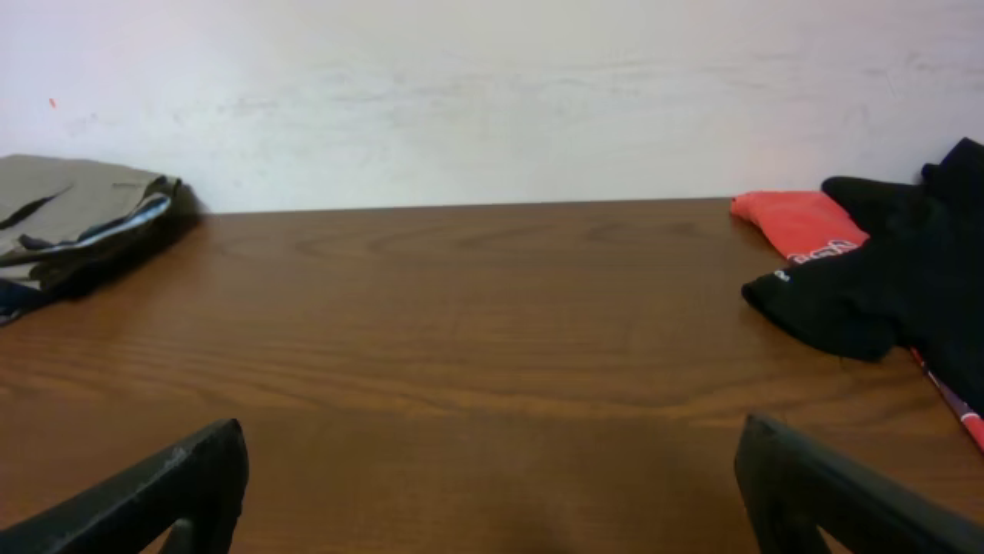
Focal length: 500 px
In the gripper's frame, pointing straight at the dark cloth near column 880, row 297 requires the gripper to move down.
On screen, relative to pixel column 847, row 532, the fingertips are higher.
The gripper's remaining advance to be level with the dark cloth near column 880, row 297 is 0.243 m.
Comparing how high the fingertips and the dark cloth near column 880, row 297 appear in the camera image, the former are lower.
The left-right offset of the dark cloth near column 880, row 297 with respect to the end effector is 0.277 m right.
